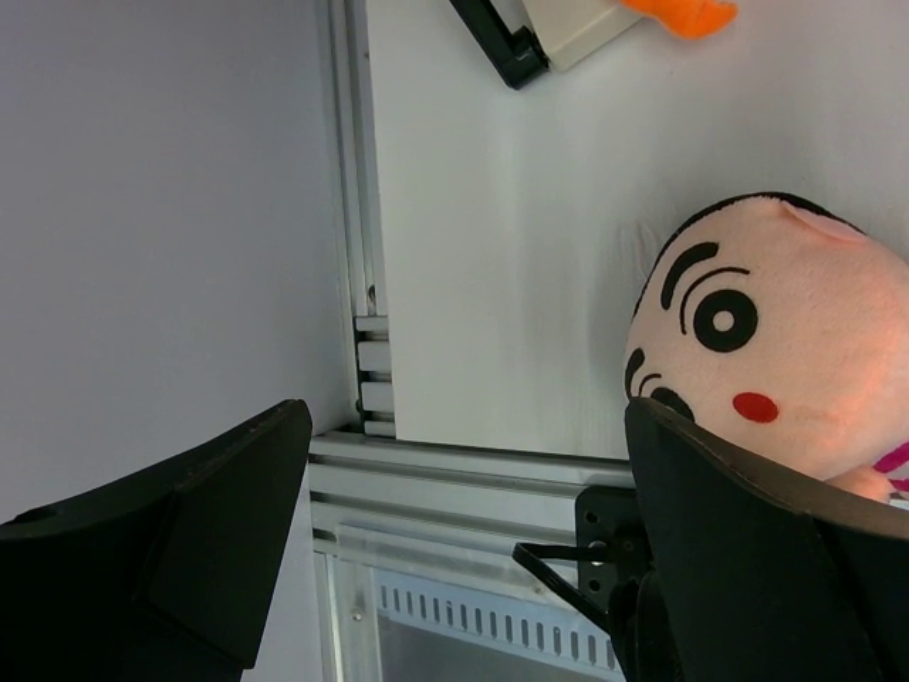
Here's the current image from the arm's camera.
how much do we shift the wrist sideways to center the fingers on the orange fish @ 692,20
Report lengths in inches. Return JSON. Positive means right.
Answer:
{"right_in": 4}
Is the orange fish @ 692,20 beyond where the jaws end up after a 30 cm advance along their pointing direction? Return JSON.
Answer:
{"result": false}
